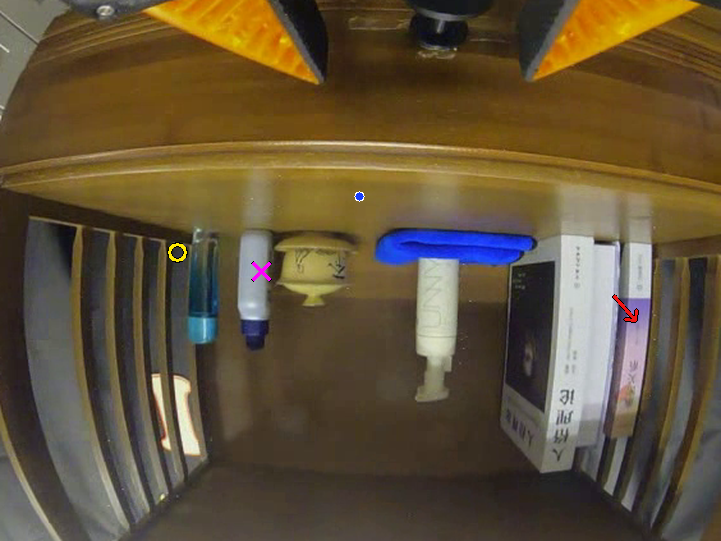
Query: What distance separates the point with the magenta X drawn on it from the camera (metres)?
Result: 0.420 m.
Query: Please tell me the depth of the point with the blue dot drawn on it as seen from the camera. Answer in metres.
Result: 0.237 m.
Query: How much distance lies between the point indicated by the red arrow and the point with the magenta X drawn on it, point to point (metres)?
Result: 0.380 m.
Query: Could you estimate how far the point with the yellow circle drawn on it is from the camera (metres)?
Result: 0.468 m.
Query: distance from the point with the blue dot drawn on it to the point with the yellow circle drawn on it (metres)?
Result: 0.320 m.
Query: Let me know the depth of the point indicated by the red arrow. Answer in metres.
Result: 0.345 m.
